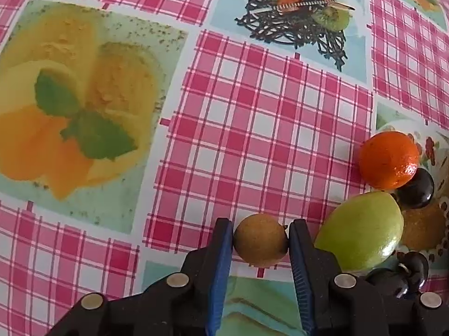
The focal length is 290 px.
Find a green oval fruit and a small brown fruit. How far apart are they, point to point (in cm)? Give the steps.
Green oval fruit: at (362, 231), depth ≈ 12.7 cm
Small brown fruit: at (261, 242), depth ≈ 11.7 cm
Difference in the image plane ≈ 4.9 cm
Depth difference = 12.7 - 11.7 = 1.0 cm
Straight-line distance = sqrt(difference in the image plane^2 + depth difference^2) = sqrt(4.9^2 + 1.0^2) = 5.0 cm
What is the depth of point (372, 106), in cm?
18.7
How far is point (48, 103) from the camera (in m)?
0.12
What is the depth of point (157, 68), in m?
0.14
